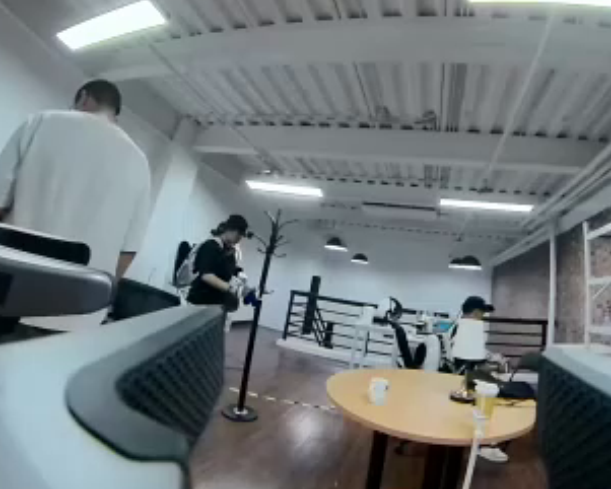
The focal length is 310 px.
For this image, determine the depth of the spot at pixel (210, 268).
~252.4cm
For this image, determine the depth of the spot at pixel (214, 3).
~182.0cm
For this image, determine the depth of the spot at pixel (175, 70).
~229.6cm
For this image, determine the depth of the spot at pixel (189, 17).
~203.4cm
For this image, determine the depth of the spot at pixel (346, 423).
~259.7cm
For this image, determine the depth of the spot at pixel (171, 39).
~235.4cm
